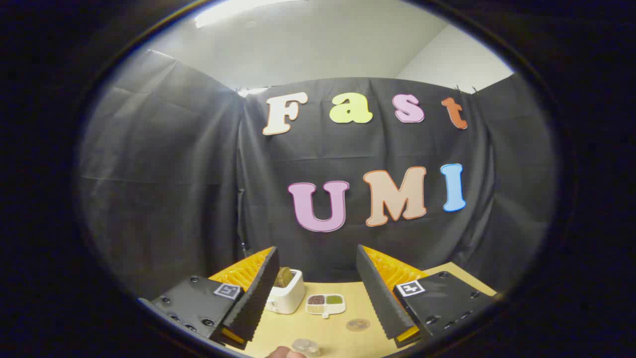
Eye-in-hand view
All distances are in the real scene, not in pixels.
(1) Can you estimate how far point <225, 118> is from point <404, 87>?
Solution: 114.0cm
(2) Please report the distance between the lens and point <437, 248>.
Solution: 72.6cm
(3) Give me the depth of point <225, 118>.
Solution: 70.1cm
